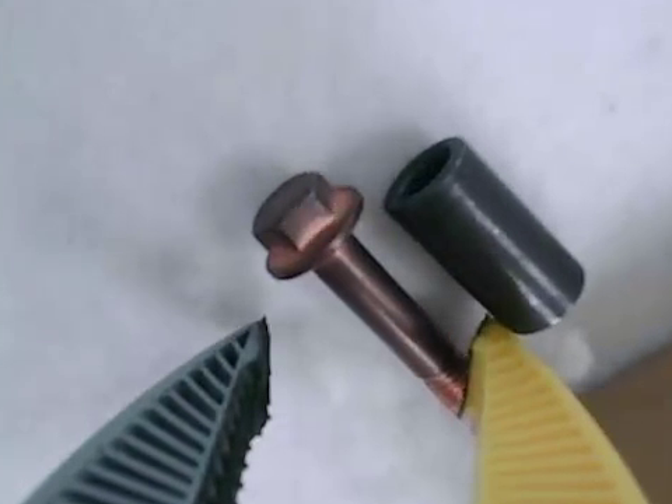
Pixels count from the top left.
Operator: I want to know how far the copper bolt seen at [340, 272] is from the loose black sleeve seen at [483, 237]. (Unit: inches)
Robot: It's about 1.0 inches.
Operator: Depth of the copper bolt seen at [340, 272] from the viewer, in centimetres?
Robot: 11.6 centimetres or so.
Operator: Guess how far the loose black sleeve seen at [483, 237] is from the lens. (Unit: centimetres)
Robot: Maybe 11.2 centimetres.
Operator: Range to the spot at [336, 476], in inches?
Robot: 5.9 inches.
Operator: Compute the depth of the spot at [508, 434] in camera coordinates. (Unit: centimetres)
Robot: Close to 9.6 centimetres.
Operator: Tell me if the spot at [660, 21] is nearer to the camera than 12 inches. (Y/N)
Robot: Y
